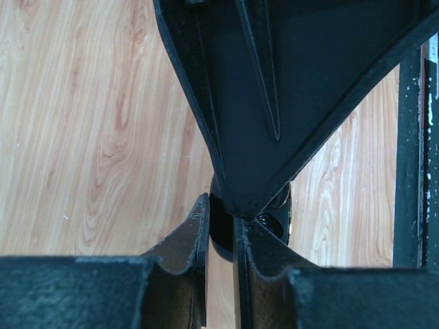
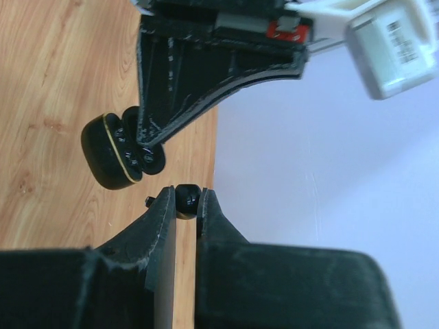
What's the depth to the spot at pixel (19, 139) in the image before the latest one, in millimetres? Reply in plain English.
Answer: 414 mm, roughly.
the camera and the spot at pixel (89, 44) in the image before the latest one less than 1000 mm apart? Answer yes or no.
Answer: Yes.
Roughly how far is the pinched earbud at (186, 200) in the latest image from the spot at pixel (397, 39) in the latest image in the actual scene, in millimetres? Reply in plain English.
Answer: Estimated: 126 mm.
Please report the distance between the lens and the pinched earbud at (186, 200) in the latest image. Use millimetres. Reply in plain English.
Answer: Around 128 mm.
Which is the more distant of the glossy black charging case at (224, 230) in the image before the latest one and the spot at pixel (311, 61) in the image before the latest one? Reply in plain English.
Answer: The glossy black charging case at (224, 230) in the image before the latest one is deeper.
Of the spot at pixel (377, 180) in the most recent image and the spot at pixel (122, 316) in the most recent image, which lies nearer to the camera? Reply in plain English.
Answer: Looks like the spot at pixel (122, 316) in the most recent image.
